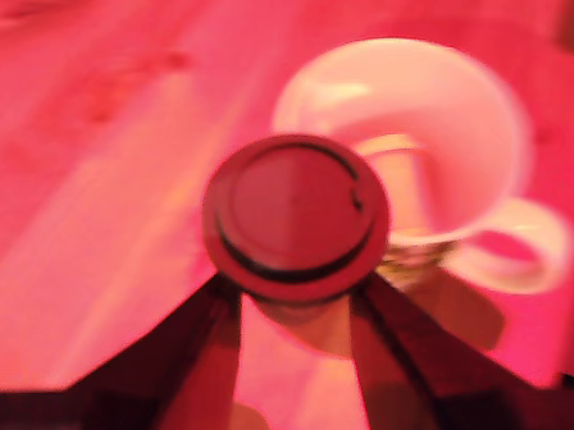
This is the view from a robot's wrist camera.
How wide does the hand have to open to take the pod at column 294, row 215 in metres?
Approximately 0.032 m.
